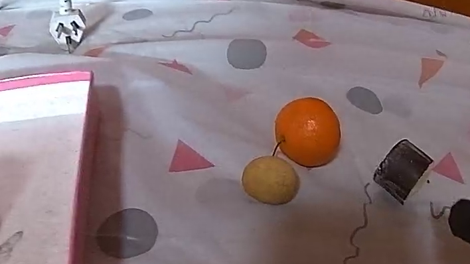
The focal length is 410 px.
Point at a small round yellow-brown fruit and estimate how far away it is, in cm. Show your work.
Position in the image: (270, 180)
Edges: (244, 171), (298, 189)
Size in pixels = √((298 - 244)² + (189 - 171)²) = 57 px
Real size ≈ 3.1 cm
Distance = focal length · real size / size in pixels = 410 · 3.1 / 57 = 22.3 cm
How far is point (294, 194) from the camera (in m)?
0.225
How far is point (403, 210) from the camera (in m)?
0.232
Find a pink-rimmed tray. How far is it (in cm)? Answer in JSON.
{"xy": [1, 147], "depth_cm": 23.0}
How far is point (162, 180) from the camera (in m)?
0.225
